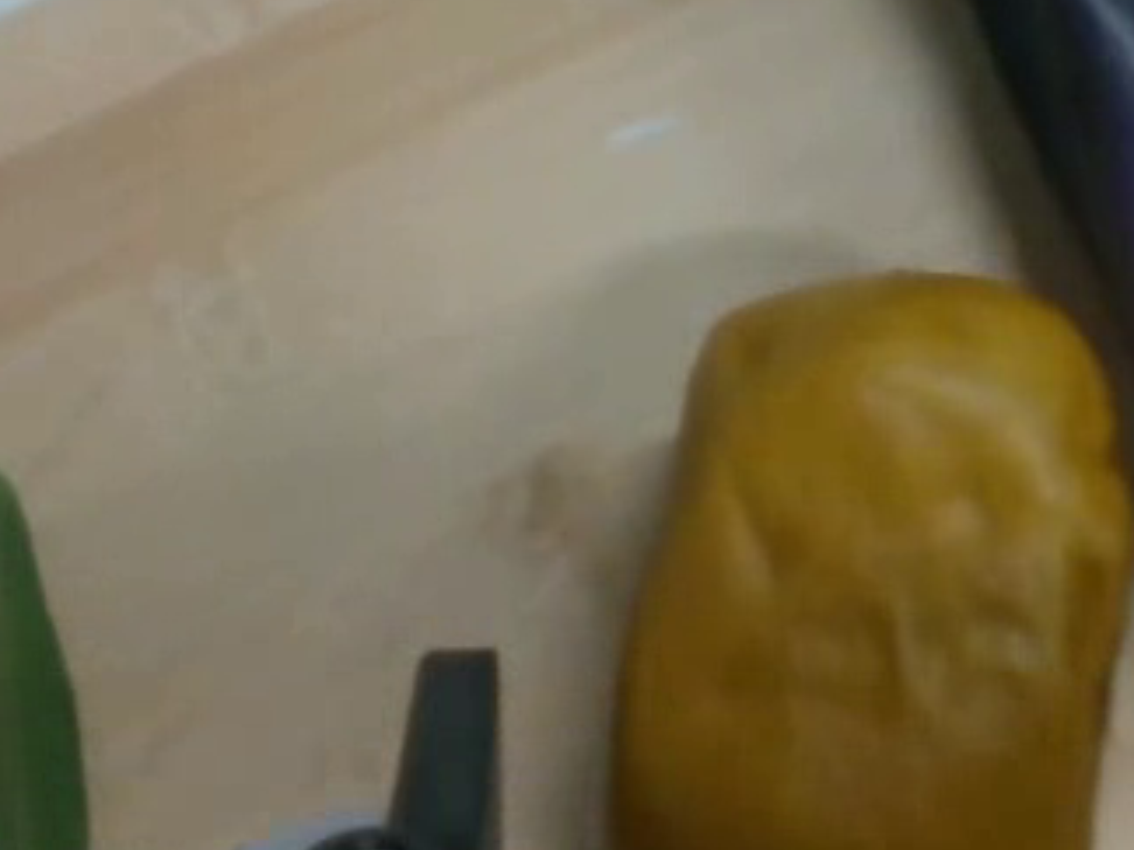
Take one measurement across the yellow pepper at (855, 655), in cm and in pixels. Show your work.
True span ≈ 5.1 cm
Endpoints: (634, 629), (1107, 686)
Apparent span = √((1107 - 634)² + (686 - 629)²) = 476 px
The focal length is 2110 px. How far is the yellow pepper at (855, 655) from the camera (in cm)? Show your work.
Depth = focal length · true span / apparent span = 2110 · 5.1 / 476 = 22.6 cm
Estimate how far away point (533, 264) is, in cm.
28.8
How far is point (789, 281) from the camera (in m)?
0.287
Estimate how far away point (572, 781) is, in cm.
27.0
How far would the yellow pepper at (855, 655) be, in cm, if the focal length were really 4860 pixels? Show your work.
Depth = focal length · true span / apparent span = 4860 · 5.1 / 476 = 52.1 cm
